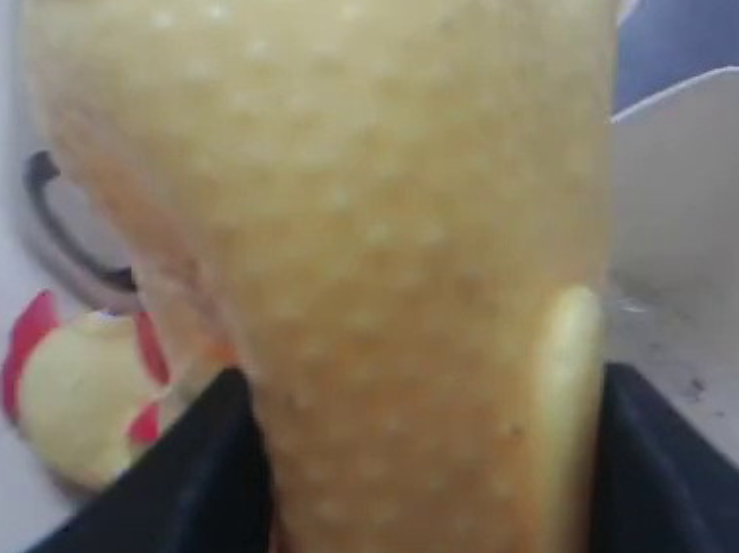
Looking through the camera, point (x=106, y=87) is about 0.095 m away.
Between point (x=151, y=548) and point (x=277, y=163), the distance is 0.035 m.
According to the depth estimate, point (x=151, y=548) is 0.081 m from the camera.
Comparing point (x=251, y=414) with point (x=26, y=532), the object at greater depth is point (x=26, y=532).
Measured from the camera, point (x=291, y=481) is 0.105 m away.
